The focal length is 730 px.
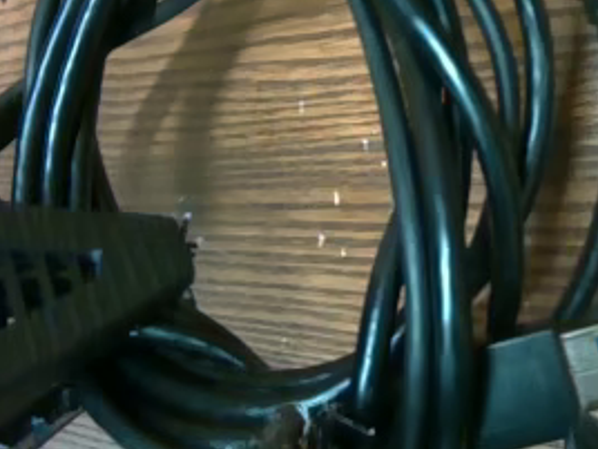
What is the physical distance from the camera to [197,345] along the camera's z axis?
0.141 meters

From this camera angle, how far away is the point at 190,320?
0.472ft

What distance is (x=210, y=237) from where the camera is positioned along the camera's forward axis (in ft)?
0.633

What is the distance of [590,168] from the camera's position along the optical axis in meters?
0.123

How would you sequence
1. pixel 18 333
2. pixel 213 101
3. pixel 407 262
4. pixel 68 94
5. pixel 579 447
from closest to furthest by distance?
pixel 579 447 → pixel 407 262 → pixel 18 333 → pixel 68 94 → pixel 213 101

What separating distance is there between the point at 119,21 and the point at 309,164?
0.049 m

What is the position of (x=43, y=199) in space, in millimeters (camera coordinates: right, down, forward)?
(-50, -5, 160)

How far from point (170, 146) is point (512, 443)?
12.9 cm

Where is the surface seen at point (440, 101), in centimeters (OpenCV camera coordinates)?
(2.1, -1.8, 10.5)

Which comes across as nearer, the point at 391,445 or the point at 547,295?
the point at 391,445

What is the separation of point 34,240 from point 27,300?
11 millimetres

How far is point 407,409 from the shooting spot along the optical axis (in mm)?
104

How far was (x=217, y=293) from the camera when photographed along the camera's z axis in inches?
7.59

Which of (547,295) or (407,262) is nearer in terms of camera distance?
(407,262)

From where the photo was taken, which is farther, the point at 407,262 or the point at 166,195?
the point at 166,195

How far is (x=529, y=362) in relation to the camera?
0.319ft

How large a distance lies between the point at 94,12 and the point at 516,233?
93 mm

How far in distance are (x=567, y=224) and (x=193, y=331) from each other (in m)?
0.072

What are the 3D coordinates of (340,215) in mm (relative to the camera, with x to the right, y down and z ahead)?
(10, -2, 163)

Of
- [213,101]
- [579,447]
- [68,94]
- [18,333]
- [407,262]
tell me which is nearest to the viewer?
[579,447]

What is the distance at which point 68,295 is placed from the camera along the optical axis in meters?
0.131

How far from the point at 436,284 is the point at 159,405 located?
61mm

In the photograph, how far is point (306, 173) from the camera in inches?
6.66
